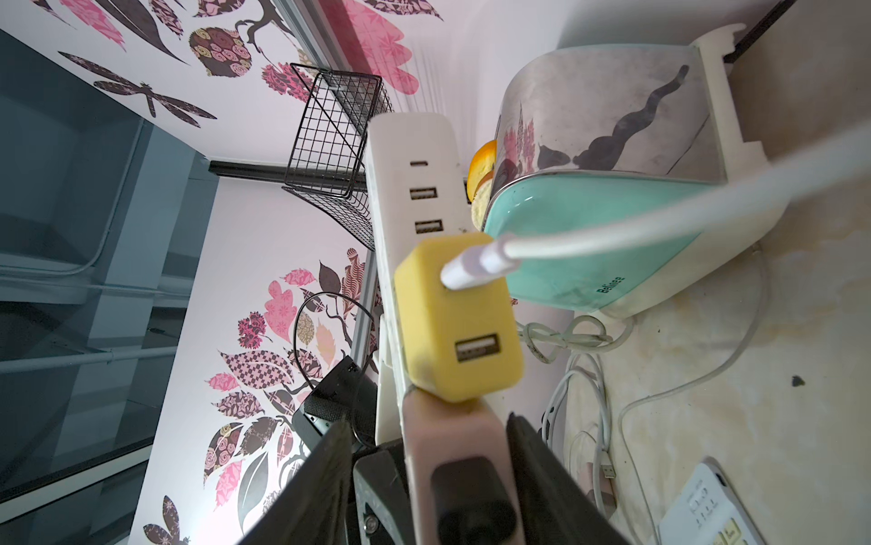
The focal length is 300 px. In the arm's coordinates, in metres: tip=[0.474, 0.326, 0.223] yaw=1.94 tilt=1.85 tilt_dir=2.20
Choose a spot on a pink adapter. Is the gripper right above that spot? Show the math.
Pink adapter: at (452, 453)
Where the gripper would land: right of the picture
Gap right in the picture ≈ -0.010 m
Gap up in the picture ≈ -0.022 m
Picture right, in the arm's axes = (cos(yaw), sin(yaw)) = (cos(1.94), sin(1.94)) = (-0.361, 0.933)
Picture up, in the arm's axes = (-sin(yaw), cos(yaw)) = (-0.933, -0.361)
Move = gap right · picture right + gap up · picture up = -0.010 · (-0.361, 0.933) + (-0.022) · (-0.933, -0.361) = (0.024, -0.001) m
New position = tip + move = (0.474, 0.326) + (0.024, -0.001) = (0.498, 0.325) m
Distance to move = √(0.024² + (-0.001)²) = 0.024 m
Lined up (within 0.02 m)? 0.024 ≥ 0.02, so no
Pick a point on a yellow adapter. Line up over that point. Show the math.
Yellow adapter: at (454, 325)
Where the gripper would land: right of the picture
Gap right in the picture ≈ 0.012 m, after correcting for the viewing angle (in raw pixels, the point is left of the landing spot)
Gap up in the picture ≈ -0.039 m
Picture right, in the arm's axes = (cos(yaw), sin(yaw)) = (cos(1.94), sin(1.94)) = (-0.361, 0.933)
Picture up, in the arm's axes = (-sin(yaw), cos(yaw)) = (-0.933, -0.361)
Move = gap right · picture right + gap up · picture up = 0.012 · (-0.361, 0.933) + (-0.039) · (-0.933, -0.361) = (0.032, 0.025) m
New position = tip + move = (0.474, 0.326) + (0.032, 0.025) = (0.506, 0.351) m
Distance to move = √(0.032² + 0.025²) = 0.041 m
Already lined up (within 0.02 m)? 0.041 ≥ 0.02, so no
